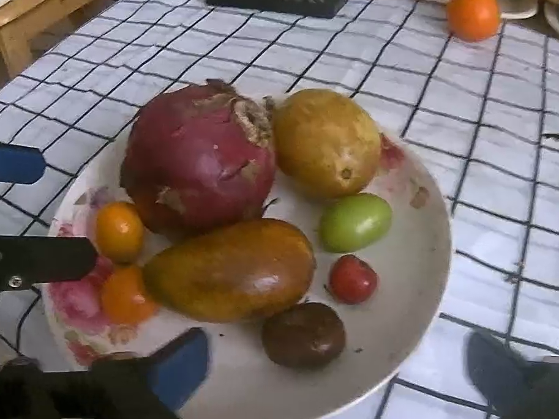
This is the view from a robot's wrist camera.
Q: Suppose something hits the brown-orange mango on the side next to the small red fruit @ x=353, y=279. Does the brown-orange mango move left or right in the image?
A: left
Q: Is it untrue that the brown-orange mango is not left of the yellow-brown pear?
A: yes
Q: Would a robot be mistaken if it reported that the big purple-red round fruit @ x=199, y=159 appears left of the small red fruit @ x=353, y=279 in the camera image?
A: no
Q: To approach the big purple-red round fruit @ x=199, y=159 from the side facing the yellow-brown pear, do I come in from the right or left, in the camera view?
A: right
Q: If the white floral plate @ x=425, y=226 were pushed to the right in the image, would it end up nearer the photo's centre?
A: no
